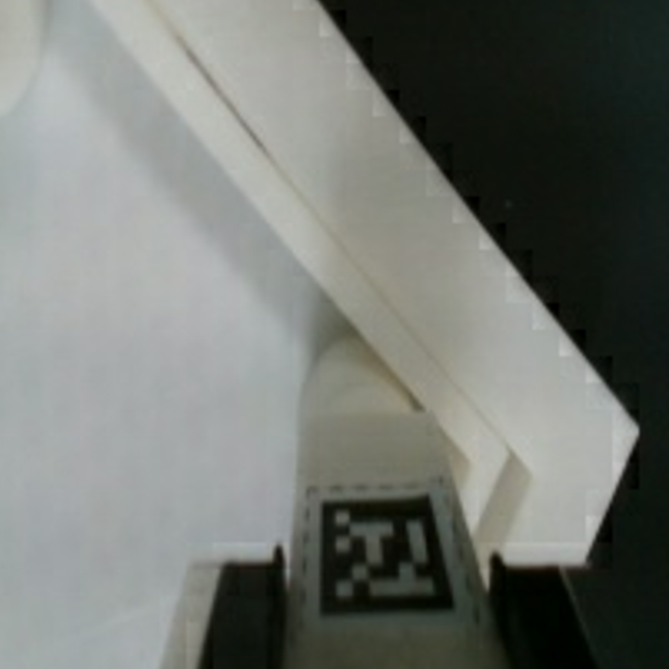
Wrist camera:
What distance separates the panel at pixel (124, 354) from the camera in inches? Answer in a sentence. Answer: That's 5.7 inches.
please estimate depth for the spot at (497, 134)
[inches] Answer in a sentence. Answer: I'd say 5.7 inches.
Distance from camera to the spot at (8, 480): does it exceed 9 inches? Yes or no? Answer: No.
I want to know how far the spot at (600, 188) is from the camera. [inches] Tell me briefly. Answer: 5.8 inches or so.
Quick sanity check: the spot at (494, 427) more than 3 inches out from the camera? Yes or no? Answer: Yes.
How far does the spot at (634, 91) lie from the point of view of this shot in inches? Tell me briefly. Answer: Looks like 5.7 inches.
